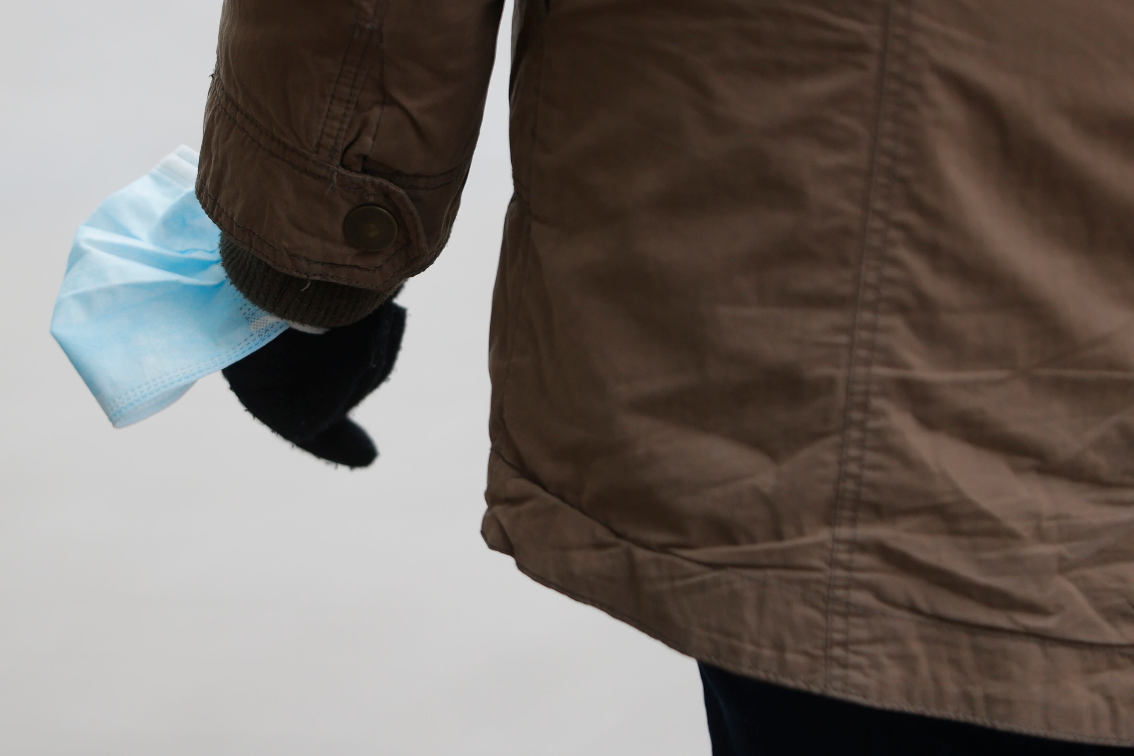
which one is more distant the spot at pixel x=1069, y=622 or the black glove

black glove

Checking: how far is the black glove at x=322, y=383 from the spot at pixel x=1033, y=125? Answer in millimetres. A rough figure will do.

432

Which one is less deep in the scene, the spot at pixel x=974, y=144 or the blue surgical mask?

spot at pixel x=974, y=144

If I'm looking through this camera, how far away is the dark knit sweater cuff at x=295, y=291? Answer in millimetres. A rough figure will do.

953

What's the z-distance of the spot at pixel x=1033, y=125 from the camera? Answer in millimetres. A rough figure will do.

783

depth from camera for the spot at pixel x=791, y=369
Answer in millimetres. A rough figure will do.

819

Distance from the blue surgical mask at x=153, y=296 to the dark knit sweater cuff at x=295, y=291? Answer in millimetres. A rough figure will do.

112

